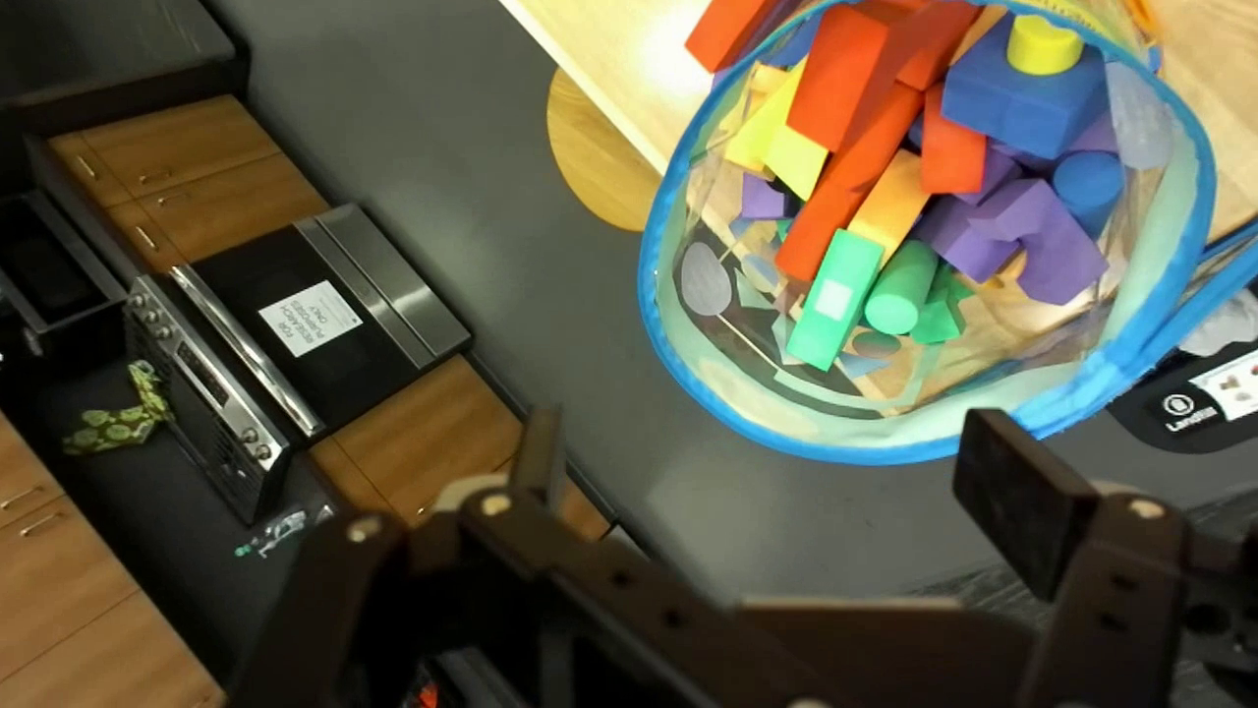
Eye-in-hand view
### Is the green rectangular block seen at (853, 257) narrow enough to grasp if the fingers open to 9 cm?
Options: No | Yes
Yes

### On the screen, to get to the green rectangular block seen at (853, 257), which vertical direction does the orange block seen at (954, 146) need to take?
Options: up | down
down

